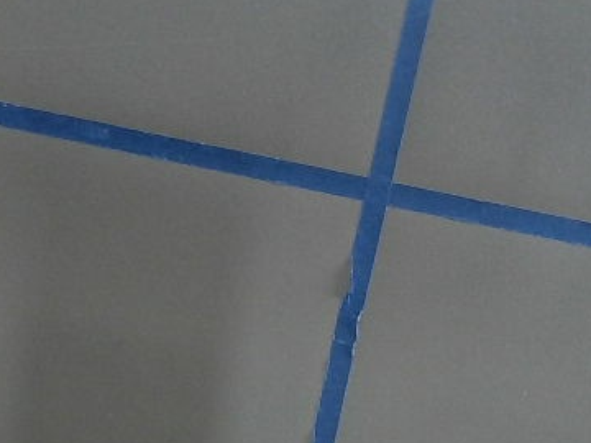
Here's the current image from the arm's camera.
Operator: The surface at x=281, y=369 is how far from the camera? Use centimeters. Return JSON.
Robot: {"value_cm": 32.7}
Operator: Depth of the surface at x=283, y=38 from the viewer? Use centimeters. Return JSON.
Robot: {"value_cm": 32.4}
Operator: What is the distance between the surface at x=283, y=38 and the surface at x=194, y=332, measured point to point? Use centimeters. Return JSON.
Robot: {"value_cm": 13.1}
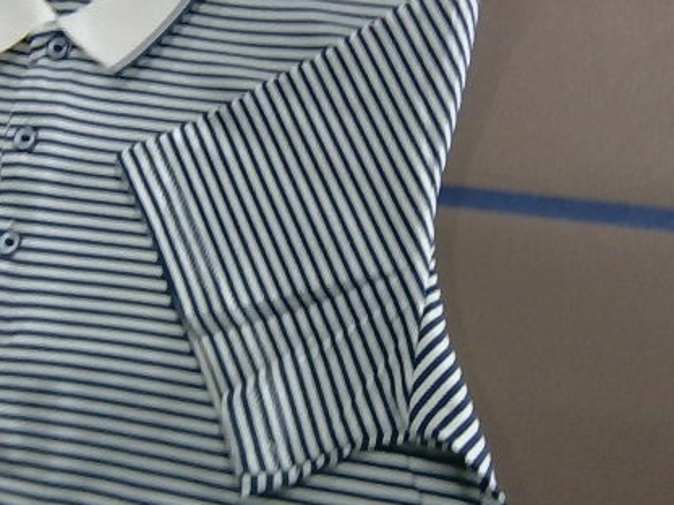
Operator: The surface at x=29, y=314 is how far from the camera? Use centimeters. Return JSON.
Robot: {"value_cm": 33.2}
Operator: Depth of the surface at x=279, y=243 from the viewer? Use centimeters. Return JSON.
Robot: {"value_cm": 31.9}
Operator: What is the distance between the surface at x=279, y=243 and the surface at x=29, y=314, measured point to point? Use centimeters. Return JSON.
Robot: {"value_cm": 11.6}
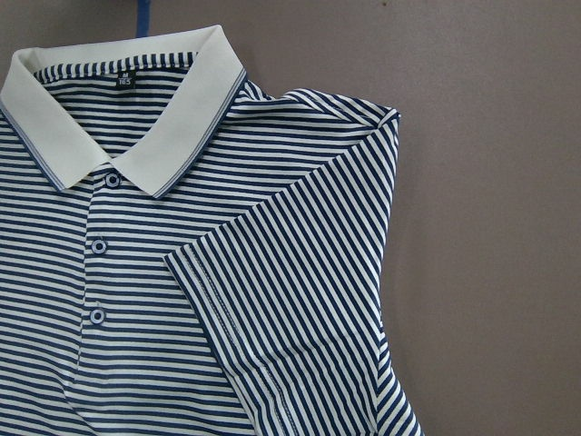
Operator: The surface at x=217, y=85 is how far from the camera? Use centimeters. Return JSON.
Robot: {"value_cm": 30.3}
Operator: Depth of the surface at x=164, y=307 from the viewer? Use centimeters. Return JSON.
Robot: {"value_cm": 29.8}
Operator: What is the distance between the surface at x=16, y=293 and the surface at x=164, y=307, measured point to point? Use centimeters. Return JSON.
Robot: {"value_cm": 11.3}
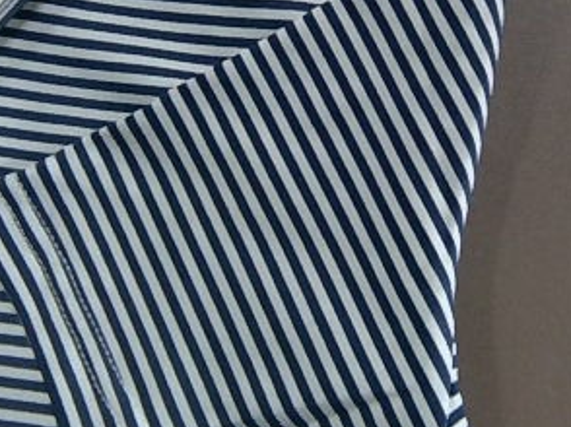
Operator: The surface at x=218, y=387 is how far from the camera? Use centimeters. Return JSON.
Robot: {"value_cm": 26.5}
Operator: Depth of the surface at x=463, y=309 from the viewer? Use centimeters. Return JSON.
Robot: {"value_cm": 26.1}
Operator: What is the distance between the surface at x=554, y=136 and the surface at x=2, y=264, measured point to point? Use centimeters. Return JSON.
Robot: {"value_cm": 16.9}
